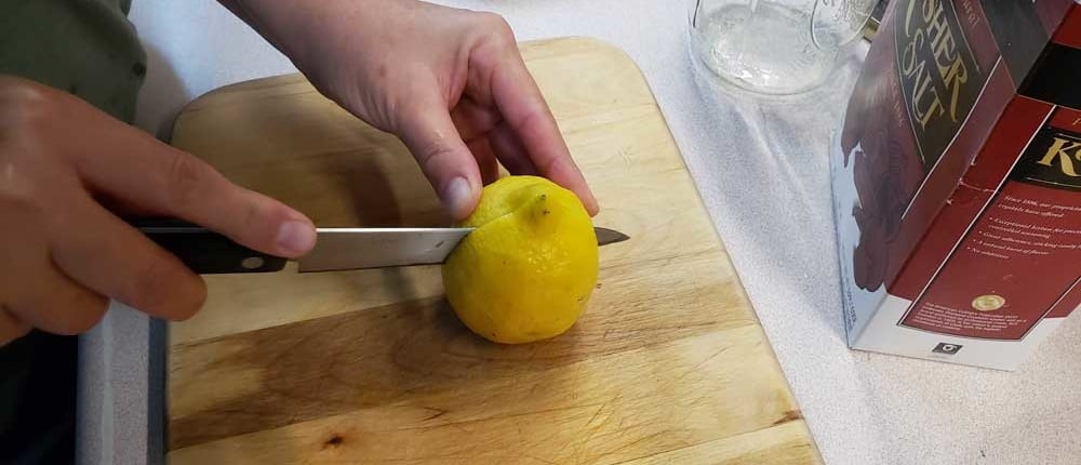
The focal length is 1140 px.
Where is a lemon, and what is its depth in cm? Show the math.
Position in the image: (523, 263)
Edges: (493, 339), (554, 183)
Size in the image = sqrt((554 - 493)^2 + (339 - 183)^2) = 168 px
Actual size: about 7.3 cm
Depth = focal length * actual size / size in the image = 1140 * 7.3 / 168 = 49.5 cm
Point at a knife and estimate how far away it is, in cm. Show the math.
Position in the image: (325, 250)
Edges: (148, 237), (628, 237)
Size in the image = 628 - 148 = 480 px
Actual size: about 20.8 cm
Depth = focal length * actual size / size in the image = 1140 * 20.8 / 480 = 49.4 cm
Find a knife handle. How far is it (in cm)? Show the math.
Position in the image: (207, 248)
Edges: (129, 223), (280, 269)
Size in the image = sqrt((280 - 129)^2 + (269 - 223)^2) = 158 px
Actual size: about 6.5 cm
Depth = focal length * actual size / size in the image = 1140 * 6.5 / 158 = 46.9 cm
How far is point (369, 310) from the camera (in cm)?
54.2
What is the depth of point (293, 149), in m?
0.60
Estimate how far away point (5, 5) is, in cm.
50.8
